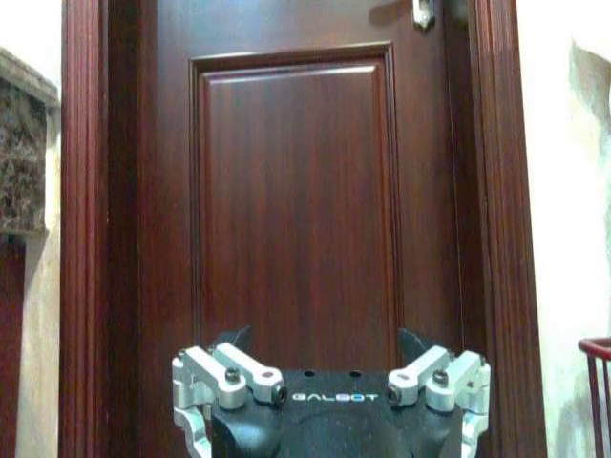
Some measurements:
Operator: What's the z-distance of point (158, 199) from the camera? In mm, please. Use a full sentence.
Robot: As far as I can tell, point (158, 199) is 673 mm from the camera.
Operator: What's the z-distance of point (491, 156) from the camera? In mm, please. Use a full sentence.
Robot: As far as I can tell, point (491, 156) is 548 mm from the camera.
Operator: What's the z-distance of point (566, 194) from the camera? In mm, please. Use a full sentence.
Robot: As far as I can tell, point (566, 194) is 550 mm from the camera.
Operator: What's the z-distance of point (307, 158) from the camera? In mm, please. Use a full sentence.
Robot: As far as I can tell, point (307, 158) is 672 mm from the camera.
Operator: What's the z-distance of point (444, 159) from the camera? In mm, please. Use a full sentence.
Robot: As far as I can tell, point (444, 159) is 658 mm from the camera.
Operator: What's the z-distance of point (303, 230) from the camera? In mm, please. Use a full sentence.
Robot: As far as I can tell, point (303, 230) is 665 mm from the camera.
